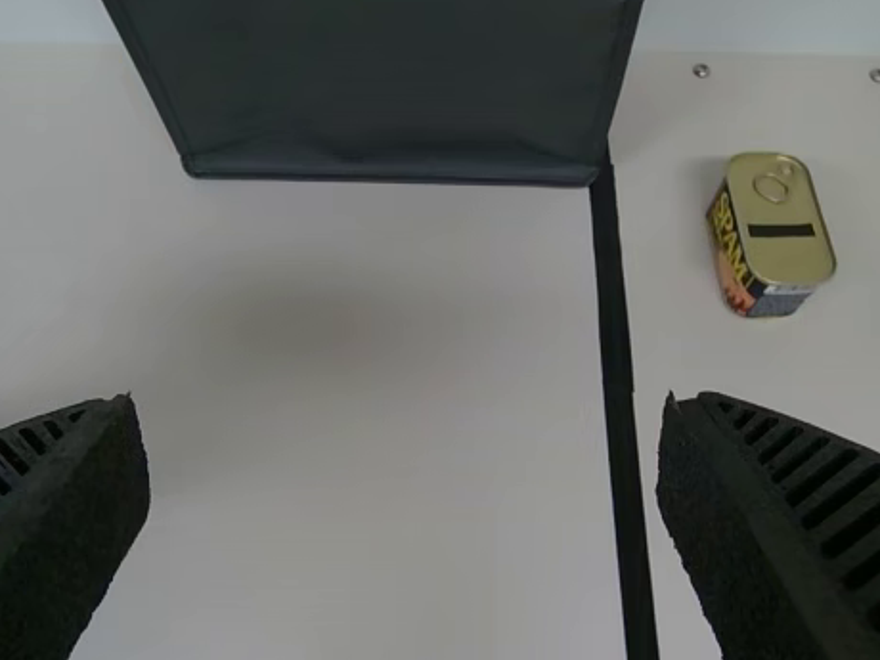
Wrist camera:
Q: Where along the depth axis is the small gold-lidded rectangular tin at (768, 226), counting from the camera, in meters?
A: about 0.466 meters
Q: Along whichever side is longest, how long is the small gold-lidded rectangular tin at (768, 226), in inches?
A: about 4.3 inches
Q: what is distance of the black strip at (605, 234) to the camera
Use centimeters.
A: about 51.4 centimeters
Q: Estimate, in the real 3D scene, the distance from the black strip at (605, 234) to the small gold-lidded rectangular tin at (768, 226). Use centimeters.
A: about 10.4 centimeters
